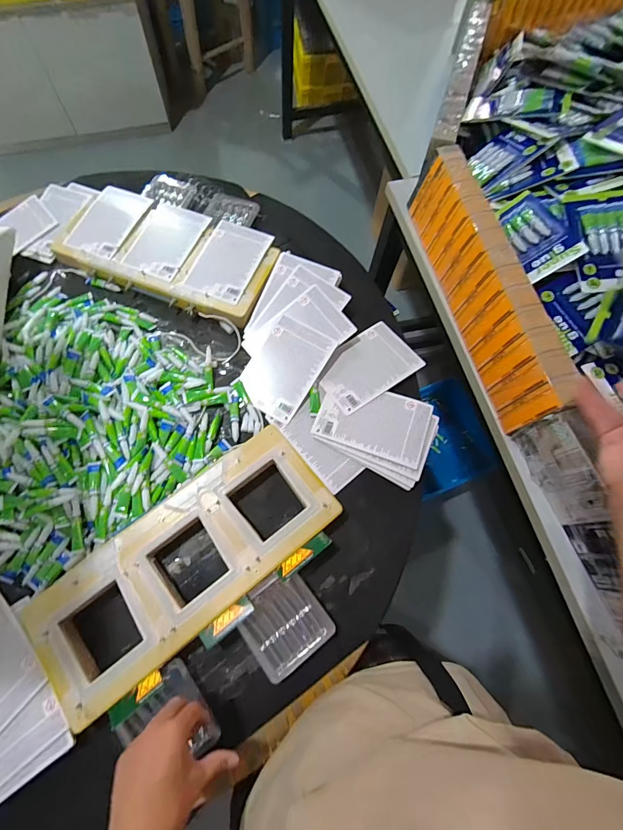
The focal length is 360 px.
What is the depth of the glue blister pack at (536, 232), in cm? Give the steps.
Endpoints: (523, 192), (563, 267)
Physical span ≈ 14.0 cm
Span in pixels = √((563 − 523)² + (267 − 192)²) = 85 px
Depth = focal length × physical span / span in pixels = 360 × 14.0 / 85 = 59.3 cm
